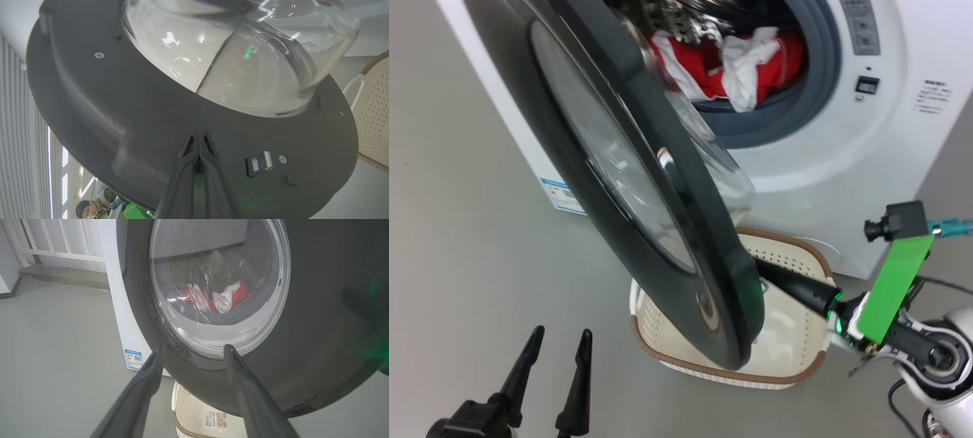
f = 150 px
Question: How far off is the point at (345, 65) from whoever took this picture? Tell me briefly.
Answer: 505 mm from the camera.

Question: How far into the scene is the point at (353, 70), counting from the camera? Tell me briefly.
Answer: I'd estimate 473 mm.

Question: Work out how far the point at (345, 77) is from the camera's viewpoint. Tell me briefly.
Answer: Roughly 494 mm from the viewpoint.

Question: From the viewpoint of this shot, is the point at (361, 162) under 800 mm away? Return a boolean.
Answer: True

